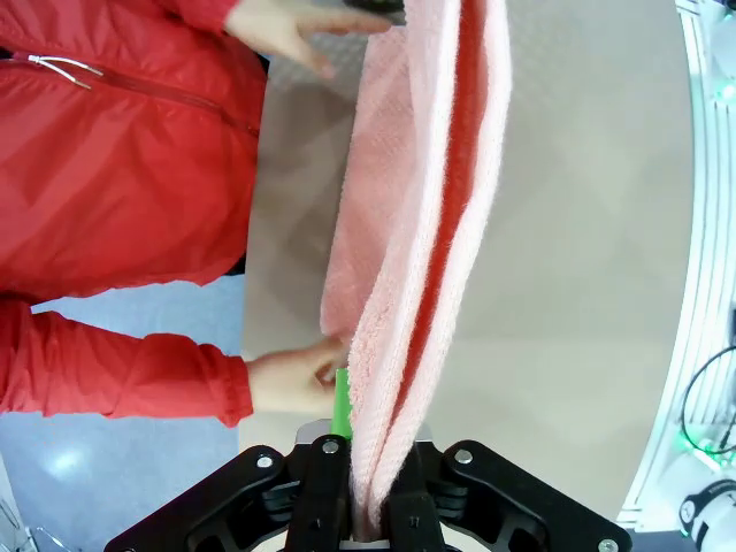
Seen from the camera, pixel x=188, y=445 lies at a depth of 1663 millimeters.
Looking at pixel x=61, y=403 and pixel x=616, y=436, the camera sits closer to pixel x=61, y=403.
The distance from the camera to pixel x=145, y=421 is 1705 millimeters.
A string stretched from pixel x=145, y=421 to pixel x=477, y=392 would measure 1761 millimeters.
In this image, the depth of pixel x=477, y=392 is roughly 516 millimeters.
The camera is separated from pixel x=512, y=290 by 497 millimeters.
